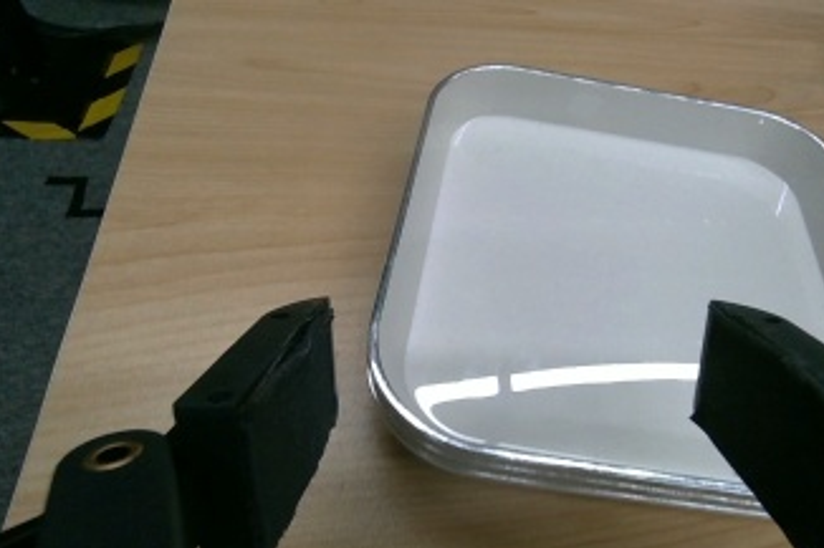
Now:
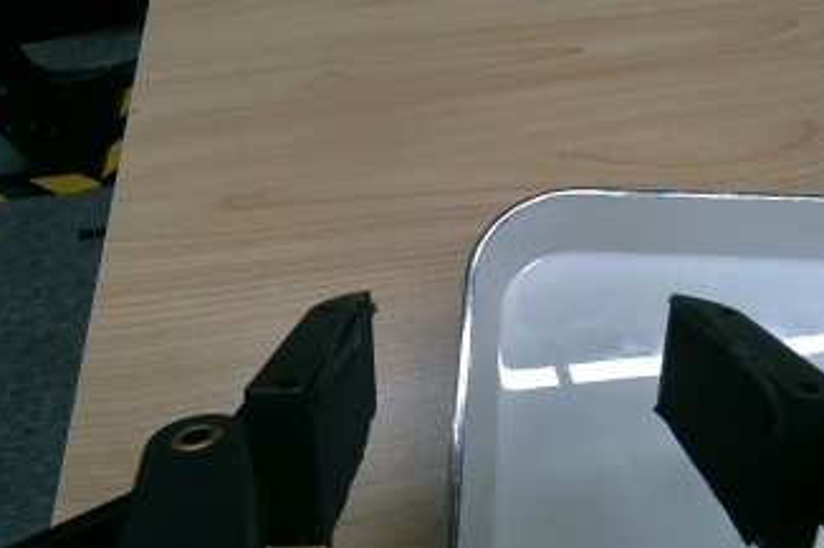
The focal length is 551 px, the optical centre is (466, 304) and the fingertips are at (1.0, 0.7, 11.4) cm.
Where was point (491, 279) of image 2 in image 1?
[440, 129]
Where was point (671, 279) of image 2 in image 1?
[574, 150]
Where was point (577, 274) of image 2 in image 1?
[505, 136]
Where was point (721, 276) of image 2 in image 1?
[610, 151]
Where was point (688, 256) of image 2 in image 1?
[588, 135]
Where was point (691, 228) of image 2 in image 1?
[591, 110]
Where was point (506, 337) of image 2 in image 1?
[450, 175]
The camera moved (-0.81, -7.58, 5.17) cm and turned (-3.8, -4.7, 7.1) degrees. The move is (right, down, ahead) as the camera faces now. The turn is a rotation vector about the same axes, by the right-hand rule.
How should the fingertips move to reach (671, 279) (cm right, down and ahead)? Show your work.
In image 1: (574, 150)
Lens distortion: small
Corrected for the turn = (574, 150) rotated by (3.8, 4.7, -7.1) degrees = (601, 91)
Shift in y = 91 − 279 = -188 px
Pixels from centre = 91 − 304 = -213 px
Depth = (focal length × move down − pixels from centre × move ahead) ÷ shift = (551 × (-7.58) − (-213) × 5.17) ÷ (-188) = (-4176.58 − (-1101.21)) ÷ (-188) = -3075.37 ÷ (-188) = 16.4 cm
Right of the camera = (x − centre x) × depth ÷ focal length = (671 − 466) × 16.4 ÷ 551 = 6.1 cm
Down from the camera = (y − centre y) × depth ÷ focal length = (279 − 304) × 16.4 ÷ 551 = -0.7 cm
From the fingertips = (right, down, depth) − fingertips = (6.1, -0.7, 16.4) − (1.0, 0.7, 11.4) = (5.1, -1.4, 5.0) cm
Between the fingers? no
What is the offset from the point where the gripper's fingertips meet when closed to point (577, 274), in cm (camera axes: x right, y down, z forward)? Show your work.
In image 1: (505, 136)
Lens distortion: small
Corrected for the turn = (505, 136) rotated by (3.8, 4.7, -7.1) degrees = (528, 87)
Shift in y = 87 − 274 = -187 px
Pixels from centre = 87 − 304 = -217 px
Depth = (focal length × move down − pixels from centre × move ahead) ÷ shift = (551 × (-7.58) − (-217) × 5.17) ÷ (-187) = (-4176.58 − (-1121.89)) ÷ (-187) = -3054.69 ÷ (-187) = 16.3 cm
Right of the camera = (x − centre x) × depth ÷ focal length = (577 − 466) × 16.3 ÷ 551 = 3.3 cm
Down from the camera = (y − centre y) × depth ÷ focal length = (274 − 304) × 16.3 ÷ 551 = -0.9 cm
From the fingertips = (right, down, depth) − fingertips = (3.3, -0.9, 16.3) − (1.0, 0.7, 11.4) = (2.3, -1.6, 4.9) cm
Between the fingers? no
